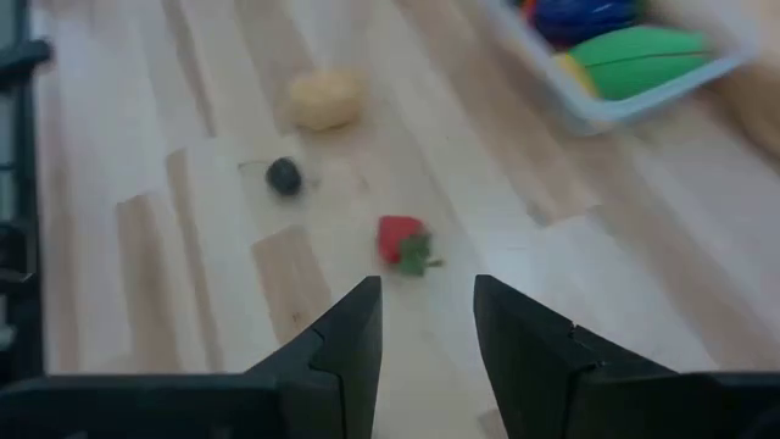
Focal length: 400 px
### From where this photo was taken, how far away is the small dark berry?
26.6 cm

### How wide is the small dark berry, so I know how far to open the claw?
2.5 cm

